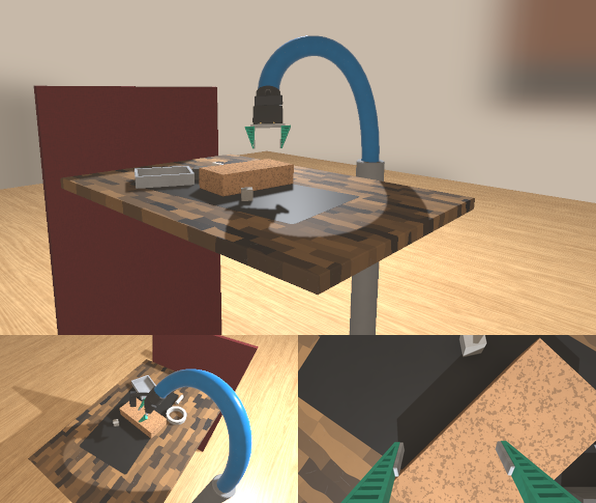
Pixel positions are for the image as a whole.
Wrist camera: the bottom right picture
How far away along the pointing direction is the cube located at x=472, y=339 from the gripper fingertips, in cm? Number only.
12.6

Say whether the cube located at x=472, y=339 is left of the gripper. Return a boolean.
false

